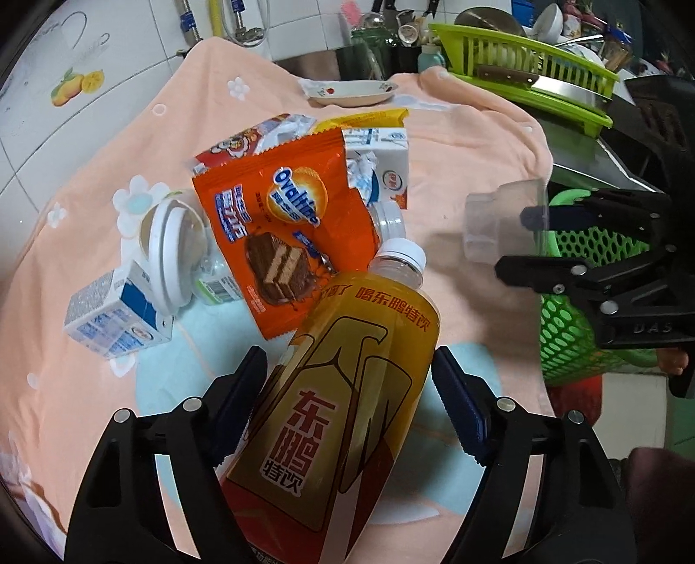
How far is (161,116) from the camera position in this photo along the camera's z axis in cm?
28.8

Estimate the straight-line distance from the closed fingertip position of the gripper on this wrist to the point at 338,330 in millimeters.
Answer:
38

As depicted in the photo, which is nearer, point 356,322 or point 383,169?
point 356,322

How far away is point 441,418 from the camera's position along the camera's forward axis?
12.9 cm

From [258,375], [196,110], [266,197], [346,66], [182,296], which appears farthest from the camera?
[346,66]

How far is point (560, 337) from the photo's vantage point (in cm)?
23.5

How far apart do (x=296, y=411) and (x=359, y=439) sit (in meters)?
0.02

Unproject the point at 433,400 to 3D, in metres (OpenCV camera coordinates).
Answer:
(0.047, 0.068, 0.136)

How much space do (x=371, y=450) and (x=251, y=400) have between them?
44mm

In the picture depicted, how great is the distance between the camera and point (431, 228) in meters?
0.21

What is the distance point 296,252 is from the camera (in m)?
0.14

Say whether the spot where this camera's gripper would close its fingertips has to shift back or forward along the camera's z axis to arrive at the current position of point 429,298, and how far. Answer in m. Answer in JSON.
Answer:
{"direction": "forward", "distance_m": 0.044}

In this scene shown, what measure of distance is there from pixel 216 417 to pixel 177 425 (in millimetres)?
13

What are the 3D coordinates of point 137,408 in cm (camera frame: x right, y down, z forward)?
(-17.0, 10.3, 14.6)

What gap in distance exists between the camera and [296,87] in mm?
437

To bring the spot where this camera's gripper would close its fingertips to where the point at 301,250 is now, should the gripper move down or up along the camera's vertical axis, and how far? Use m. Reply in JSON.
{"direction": "up", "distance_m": 0.051}

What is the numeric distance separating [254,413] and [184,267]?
127mm

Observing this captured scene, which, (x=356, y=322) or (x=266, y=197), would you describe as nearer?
(x=356, y=322)

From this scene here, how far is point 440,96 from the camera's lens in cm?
42.9

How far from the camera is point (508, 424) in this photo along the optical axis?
5.9 cm

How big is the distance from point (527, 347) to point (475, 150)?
242 millimetres

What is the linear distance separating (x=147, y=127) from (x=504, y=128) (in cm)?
56.2

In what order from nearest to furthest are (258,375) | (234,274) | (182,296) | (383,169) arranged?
(258,375)
(234,274)
(182,296)
(383,169)

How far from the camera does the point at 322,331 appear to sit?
9.7 centimetres

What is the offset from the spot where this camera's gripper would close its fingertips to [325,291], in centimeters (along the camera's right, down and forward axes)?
(-1.1, -3.0, -1.2)

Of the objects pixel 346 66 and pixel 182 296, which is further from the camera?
pixel 346 66

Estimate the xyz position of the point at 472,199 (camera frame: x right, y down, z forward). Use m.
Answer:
(0.072, -0.047, 0.139)
